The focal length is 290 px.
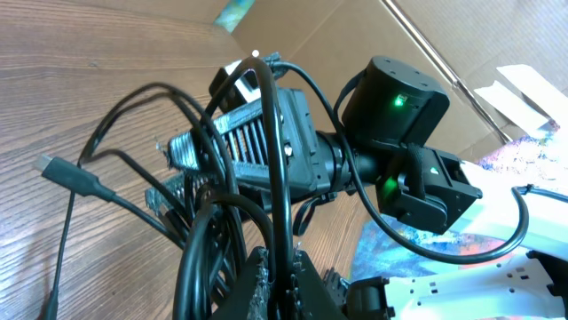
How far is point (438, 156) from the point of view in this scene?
0.280 meters

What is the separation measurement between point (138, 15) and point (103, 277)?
595 millimetres

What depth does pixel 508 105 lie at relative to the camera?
2.450ft

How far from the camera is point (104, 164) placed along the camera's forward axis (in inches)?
16.37

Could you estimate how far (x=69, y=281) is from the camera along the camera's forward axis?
1.028 ft

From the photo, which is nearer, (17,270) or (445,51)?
(17,270)

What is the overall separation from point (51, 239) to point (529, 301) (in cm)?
55.3

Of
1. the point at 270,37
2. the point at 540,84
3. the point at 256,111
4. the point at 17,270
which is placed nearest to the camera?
the point at 256,111

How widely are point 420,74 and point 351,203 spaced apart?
28.26 inches

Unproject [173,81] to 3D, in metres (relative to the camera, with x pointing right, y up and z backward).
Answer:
(-0.244, 0.173, -0.630)

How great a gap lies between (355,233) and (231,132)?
737 mm

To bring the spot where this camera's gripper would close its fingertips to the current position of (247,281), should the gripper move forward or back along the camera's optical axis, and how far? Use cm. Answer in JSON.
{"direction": "back", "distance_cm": 2.6}

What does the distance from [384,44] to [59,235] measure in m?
0.840

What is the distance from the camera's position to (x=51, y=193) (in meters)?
0.348

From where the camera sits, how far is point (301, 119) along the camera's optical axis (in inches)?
7.15

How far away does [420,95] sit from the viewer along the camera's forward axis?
21.7 cm

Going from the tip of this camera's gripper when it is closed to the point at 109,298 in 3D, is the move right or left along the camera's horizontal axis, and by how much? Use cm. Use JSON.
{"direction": "left", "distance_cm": 20.2}

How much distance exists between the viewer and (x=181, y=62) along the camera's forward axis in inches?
27.25

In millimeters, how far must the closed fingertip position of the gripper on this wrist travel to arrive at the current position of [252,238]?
476

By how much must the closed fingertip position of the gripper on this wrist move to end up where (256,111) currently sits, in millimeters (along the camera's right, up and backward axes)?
(-16, 63, -78)

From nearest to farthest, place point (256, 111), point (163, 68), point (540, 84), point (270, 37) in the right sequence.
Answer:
point (256, 111)
point (163, 68)
point (540, 84)
point (270, 37)

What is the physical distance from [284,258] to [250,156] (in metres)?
0.095

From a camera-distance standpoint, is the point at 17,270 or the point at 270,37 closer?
the point at 17,270

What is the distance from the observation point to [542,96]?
0.713 metres

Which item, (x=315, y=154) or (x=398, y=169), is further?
(x=398, y=169)

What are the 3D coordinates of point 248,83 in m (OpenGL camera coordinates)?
(-0.029, 0.062, -0.230)

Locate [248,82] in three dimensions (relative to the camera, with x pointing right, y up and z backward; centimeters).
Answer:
(-2.9, 6.2, -23.0)
